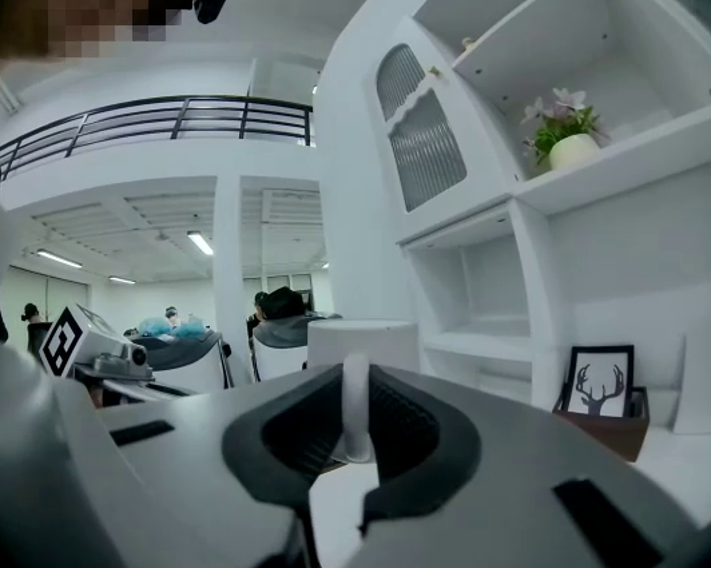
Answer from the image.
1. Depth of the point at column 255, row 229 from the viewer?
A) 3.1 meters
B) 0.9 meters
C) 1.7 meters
A
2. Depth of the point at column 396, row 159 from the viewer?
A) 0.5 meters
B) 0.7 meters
A
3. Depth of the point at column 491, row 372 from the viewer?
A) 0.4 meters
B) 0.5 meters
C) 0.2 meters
B
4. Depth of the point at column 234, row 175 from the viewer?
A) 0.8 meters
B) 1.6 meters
B
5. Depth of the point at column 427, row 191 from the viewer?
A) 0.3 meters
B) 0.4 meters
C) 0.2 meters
B
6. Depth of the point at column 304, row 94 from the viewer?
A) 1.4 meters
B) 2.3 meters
B
